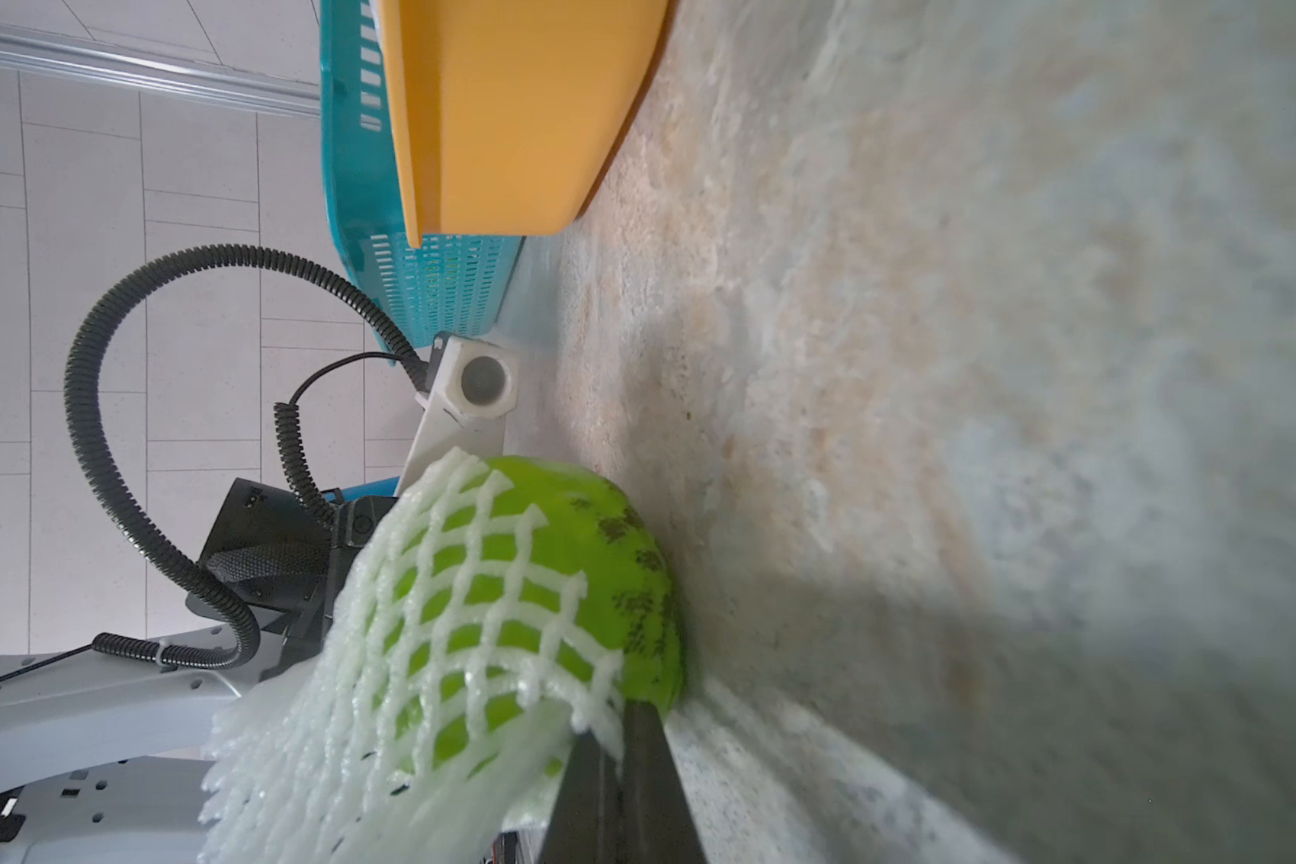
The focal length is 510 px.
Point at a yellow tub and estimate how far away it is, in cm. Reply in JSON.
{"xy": [517, 33], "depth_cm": 11.6}
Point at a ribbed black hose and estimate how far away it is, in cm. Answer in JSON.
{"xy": [126, 646], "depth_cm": 32.2}
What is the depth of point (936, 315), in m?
0.061
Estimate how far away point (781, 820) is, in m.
0.091
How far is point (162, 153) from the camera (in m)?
0.674
